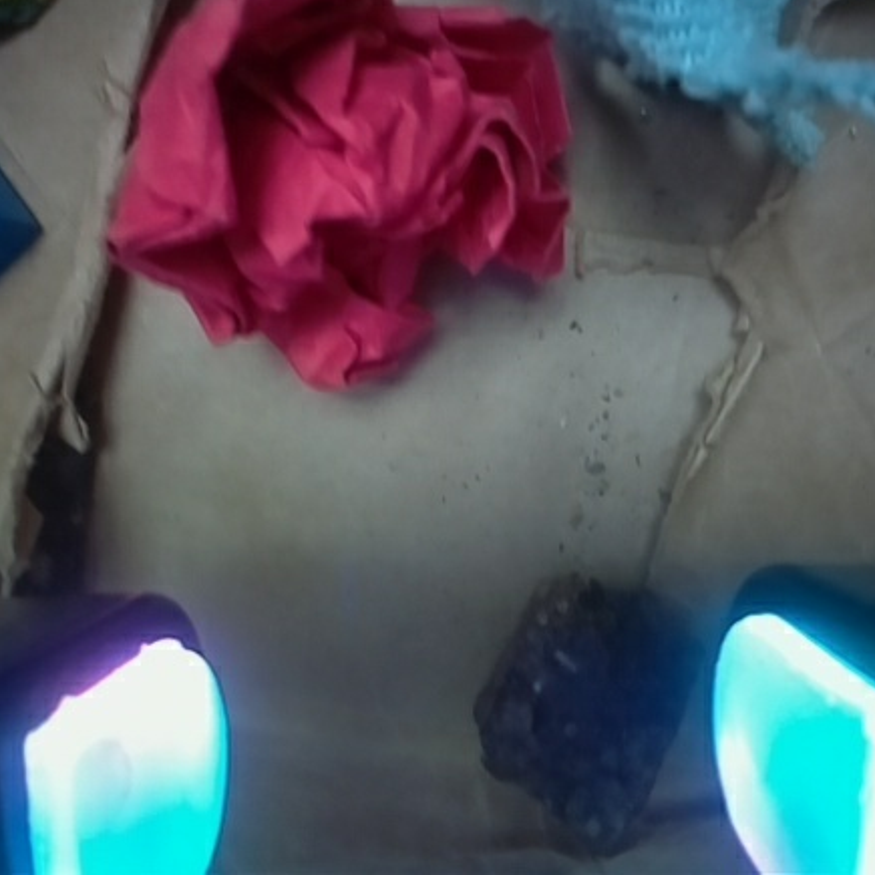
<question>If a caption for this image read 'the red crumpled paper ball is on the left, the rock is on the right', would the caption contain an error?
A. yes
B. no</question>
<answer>B. no</answer>
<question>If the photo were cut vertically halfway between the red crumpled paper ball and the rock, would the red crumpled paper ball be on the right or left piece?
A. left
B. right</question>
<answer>A. left</answer>
